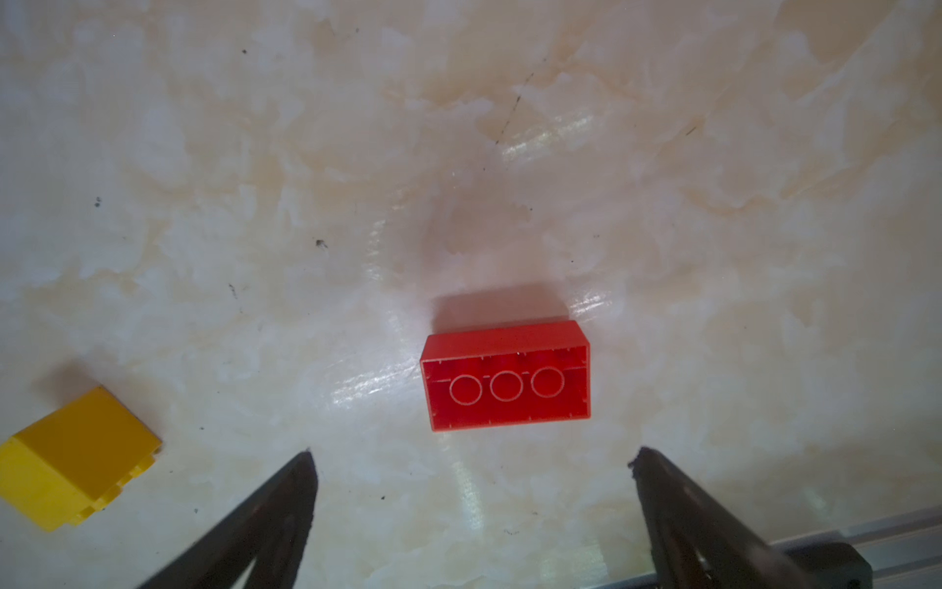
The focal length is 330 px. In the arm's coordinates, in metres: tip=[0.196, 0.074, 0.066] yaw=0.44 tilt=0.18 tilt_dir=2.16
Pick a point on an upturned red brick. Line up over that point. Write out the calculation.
Upturned red brick: pixel (506, 378)
Where the gripper would land: (476, 396)
Gap right in the image ≈ 0.011 m
Gap up in the image ≈ 0.006 m
Image right, in the arm's axes = (cos(yaw), sin(yaw)) = (cos(0.44), sin(0.44)) = (0.905, 0.426)
Image up, in the arm's axes = (-sin(yaw), cos(yaw)) = (-0.426, 0.905)
Move = gap right × image right + gap up × image up = 0.011 × (0.905, 0.426) + 0.006 × (-0.426, 0.905) = (0.007, 0.010) m
New position = tip + move = (0.196, 0.074) + (0.007, 0.010) = (0.203, 0.084) m
Length of the move = √(0.007² + 0.010²) = 0.012 m
Lined up already (within 0.02 m)? 0.012 < 0.02, so yes
